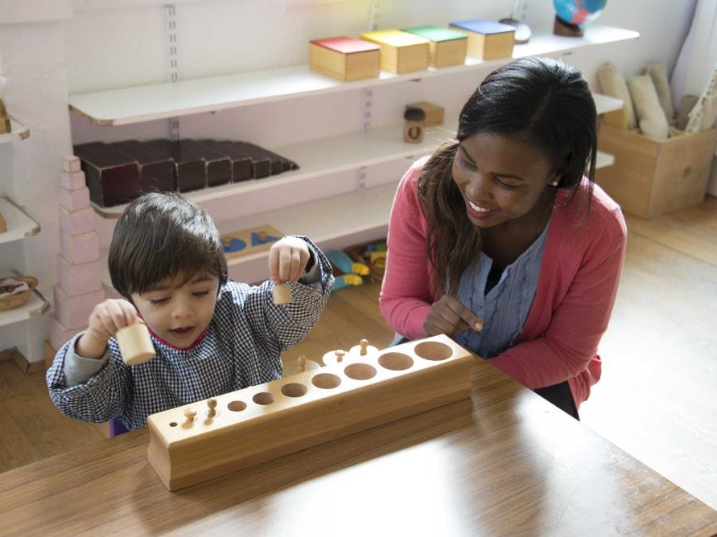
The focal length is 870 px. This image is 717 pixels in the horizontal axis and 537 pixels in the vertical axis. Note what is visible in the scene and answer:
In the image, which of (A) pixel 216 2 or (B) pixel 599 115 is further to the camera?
(B) pixel 599 115

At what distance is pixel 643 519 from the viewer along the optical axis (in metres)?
1.03

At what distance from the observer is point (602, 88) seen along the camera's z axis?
13.1 ft

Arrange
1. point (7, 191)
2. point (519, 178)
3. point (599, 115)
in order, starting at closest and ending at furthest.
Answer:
point (519, 178), point (7, 191), point (599, 115)

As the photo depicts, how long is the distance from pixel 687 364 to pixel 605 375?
0.30 m

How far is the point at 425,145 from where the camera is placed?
125 inches

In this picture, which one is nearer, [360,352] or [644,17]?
[360,352]

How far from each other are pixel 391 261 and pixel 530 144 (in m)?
0.45

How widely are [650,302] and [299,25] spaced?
63.6 inches

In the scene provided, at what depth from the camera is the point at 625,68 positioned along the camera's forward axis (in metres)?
4.18

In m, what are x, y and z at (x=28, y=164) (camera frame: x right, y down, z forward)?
(-0.89, -0.28, 2.34)

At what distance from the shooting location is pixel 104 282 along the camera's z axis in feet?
8.18

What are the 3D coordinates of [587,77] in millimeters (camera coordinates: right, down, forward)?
(1047, -873, 3979)

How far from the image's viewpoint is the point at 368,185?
11.2 feet

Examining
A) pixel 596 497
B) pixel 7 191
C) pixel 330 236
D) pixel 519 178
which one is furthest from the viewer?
pixel 330 236

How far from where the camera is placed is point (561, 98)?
4.57 ft

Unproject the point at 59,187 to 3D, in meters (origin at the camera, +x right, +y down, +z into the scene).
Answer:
(-0.83, -0.22, 2.41)

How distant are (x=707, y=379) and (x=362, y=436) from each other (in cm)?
197

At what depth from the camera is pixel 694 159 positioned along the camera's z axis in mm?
4007

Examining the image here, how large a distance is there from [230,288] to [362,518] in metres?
0.53

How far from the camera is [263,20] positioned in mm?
2818

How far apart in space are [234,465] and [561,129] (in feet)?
2.45

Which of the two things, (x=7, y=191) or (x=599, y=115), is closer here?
(x=7, y=191)
